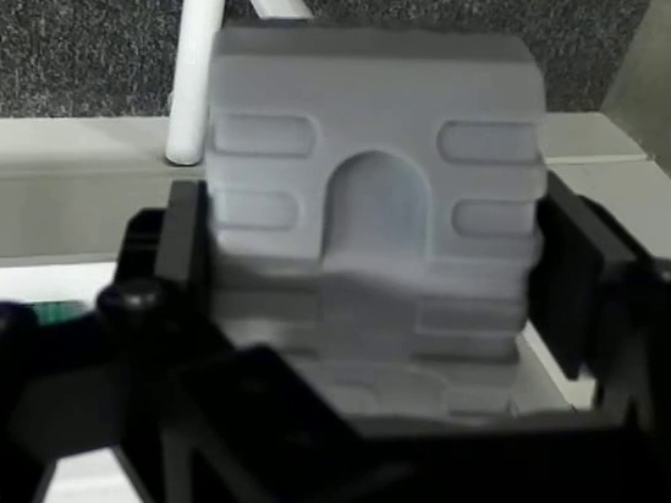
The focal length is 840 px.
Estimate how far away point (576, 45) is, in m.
1.070
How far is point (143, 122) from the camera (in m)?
0.980
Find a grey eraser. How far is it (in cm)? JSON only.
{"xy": [377, 200], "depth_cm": 15.7}
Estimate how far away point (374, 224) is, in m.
0.158
